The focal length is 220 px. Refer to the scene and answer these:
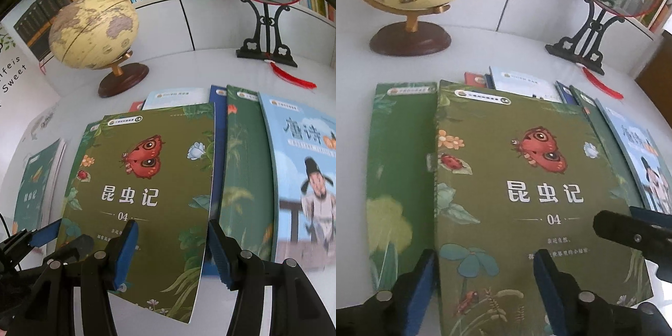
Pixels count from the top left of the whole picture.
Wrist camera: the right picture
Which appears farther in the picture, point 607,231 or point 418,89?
point 418,89

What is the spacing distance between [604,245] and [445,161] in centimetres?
13.2

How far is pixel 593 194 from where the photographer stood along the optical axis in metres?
0.17

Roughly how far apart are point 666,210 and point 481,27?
48.4cm

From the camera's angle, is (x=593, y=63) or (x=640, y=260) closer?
(x=640, y=260)

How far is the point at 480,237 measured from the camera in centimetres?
12.3

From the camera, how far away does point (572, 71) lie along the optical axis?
0.41 metres

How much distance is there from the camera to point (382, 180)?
0.15 metres

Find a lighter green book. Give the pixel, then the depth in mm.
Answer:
(398, 172), 158 mm

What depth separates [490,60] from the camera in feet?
1.06

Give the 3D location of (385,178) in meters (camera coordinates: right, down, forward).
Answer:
(-0.091, 0.006, 0.152)

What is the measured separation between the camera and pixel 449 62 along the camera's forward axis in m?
0.29

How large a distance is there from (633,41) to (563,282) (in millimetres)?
719

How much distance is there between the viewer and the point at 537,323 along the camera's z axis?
0.331ft

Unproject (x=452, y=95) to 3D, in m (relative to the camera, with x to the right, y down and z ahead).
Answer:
(-0.046, -0.068, 0.192)

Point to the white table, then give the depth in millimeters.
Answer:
[343, 65], 228 millimeters

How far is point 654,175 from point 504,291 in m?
0.28

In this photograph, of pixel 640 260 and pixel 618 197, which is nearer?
pixel 640 260

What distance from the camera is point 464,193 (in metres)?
0.14
